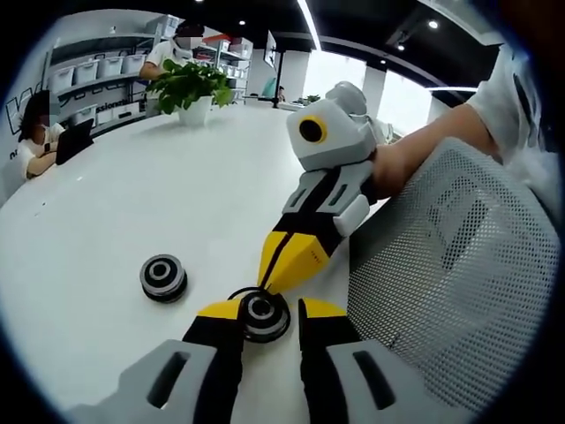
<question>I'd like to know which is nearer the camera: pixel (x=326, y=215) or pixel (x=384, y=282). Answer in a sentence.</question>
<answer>The nearer to the camera, of pixel (x=326, y=215) and pixel (x=384, y=282), is pixel (x=326, y=215).</answer>
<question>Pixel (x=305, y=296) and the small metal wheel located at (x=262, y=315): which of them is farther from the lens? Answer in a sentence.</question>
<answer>Out of pixel (x=305, y=296) and the small metal wheel located at (x=262, y=315), the one further from the camera is pixel (x=305, y=296).</answer>
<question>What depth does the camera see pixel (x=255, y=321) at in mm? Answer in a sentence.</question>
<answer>Pixel (x=255, y=321) is at a depth of 114 mm.</answer>
